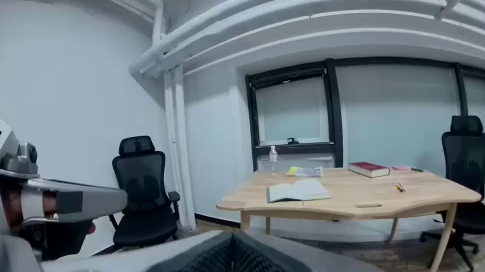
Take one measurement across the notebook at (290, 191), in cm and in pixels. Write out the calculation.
Actual span: about 29.5 cm
Edge pixels: (267, 194), (324, 188)
Apparent span = sqrt((324 - 267)^2 + (194 - 188)^2) = 57 px
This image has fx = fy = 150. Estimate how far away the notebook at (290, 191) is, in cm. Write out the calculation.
Depth = focal length * actual span / apparent span = 150 * 29.5 / 57 = 77.6 cm
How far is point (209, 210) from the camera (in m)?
1.907
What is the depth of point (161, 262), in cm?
6.0
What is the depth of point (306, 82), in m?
1.455
